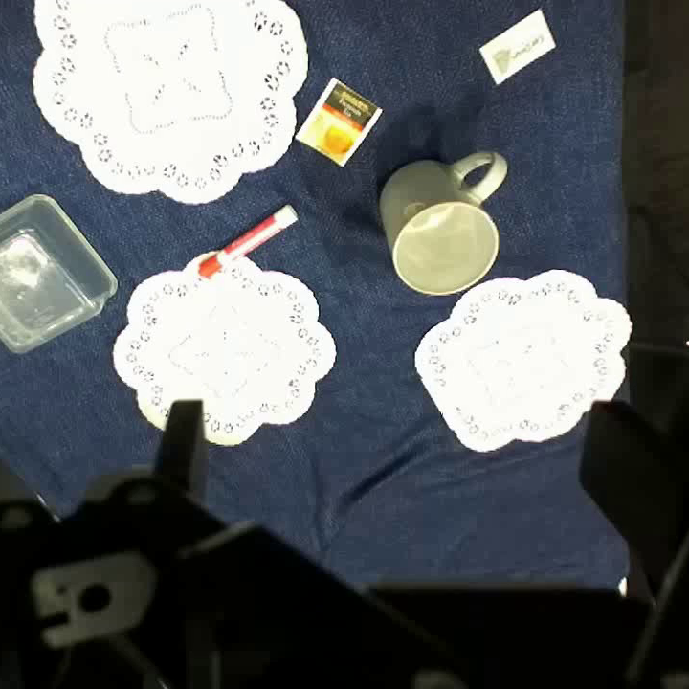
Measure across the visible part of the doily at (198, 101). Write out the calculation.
True size ≈ 23.3 cm
Edges: (37, 101), (292, 101)
Size in the image = 292 - 37 = 255 px
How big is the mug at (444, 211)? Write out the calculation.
True size ≈ 12.1 cm
Edges: (444, 164), (444, 294)
Size in the image = 294 - 164 = 130 px
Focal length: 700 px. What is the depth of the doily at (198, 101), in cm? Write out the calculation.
Distance from the camera = focal length × true size / size in the image = 700 × 23.3 / 255 = 64.0 cm
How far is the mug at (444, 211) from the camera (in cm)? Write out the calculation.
Distance from the camera = focal length × true size / size in the image = 700 × 12.1 / 130 = 65.2 cm
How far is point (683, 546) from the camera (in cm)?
9.6
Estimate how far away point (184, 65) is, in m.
0.629
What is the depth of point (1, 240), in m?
0.663
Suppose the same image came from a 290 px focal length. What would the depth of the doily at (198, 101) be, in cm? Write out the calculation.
Distance from the camera = focal length × true size / size in the image = 290 × 23.3 / 255 = 26.5 cm
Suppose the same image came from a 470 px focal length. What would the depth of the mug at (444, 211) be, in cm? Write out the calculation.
Distance from the camera = focal length × true size / size in the image = 470 × 12.1 / 130 = 43.7 cm
